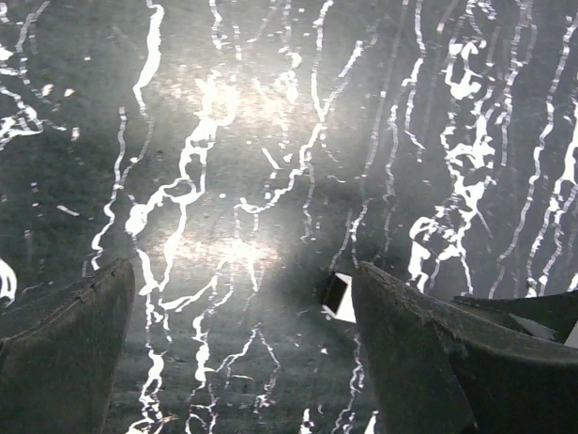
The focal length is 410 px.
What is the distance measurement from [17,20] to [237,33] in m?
0.126

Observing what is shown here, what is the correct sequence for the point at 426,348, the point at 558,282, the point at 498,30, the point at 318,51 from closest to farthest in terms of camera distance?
the point at 426,348, the point at 318,51, the point at 498,30, the point at 558,282

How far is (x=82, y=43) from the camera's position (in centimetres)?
22.3

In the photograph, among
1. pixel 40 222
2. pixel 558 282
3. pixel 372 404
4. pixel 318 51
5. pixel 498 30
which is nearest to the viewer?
pixel 40 222

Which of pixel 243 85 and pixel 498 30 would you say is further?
pixel 498 30

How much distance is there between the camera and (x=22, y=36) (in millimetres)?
212

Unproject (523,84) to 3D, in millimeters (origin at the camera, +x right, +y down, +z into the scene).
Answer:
(183, -104, 337)

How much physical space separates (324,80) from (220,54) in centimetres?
7.3

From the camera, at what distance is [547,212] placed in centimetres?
37.6

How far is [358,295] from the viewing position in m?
0.143

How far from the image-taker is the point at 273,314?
0.303m

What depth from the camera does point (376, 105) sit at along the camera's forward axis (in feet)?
0.975

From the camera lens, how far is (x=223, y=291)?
0.938 ft

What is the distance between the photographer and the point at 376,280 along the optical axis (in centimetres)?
12.7

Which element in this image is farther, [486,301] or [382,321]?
[486,301]

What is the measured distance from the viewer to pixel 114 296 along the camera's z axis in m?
0.124

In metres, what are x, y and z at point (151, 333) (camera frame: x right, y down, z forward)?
(-0.096, 0.082, 0.274)

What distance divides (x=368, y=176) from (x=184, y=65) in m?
0.151

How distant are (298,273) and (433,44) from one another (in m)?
0.192

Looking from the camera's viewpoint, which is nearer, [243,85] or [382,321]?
[382,321]

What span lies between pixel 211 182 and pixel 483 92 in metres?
0.221

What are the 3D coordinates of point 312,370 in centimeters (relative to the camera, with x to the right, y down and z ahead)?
(1.9, 12.3, 32.7)

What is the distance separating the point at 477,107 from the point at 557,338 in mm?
179
